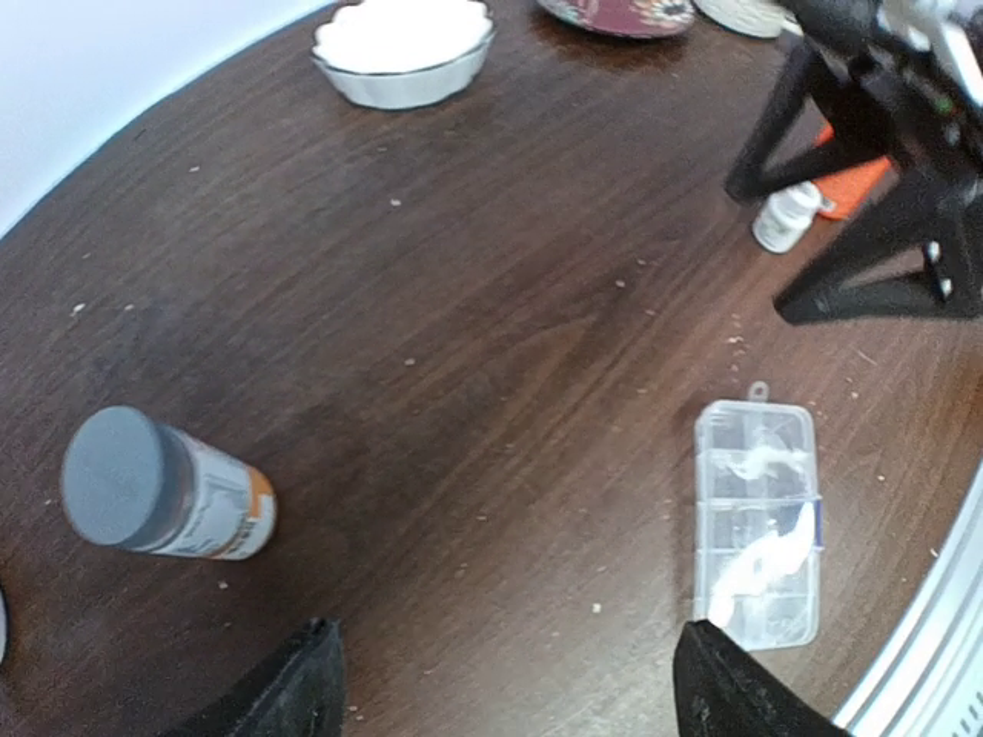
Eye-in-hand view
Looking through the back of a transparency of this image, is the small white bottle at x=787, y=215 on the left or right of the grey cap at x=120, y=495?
left

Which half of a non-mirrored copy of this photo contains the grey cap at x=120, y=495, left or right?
left

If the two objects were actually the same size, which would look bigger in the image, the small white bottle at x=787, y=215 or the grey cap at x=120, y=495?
the grey cap

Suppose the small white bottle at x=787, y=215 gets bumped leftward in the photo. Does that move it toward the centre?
yes

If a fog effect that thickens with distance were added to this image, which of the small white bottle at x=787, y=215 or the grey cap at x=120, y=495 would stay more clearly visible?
the grey cap

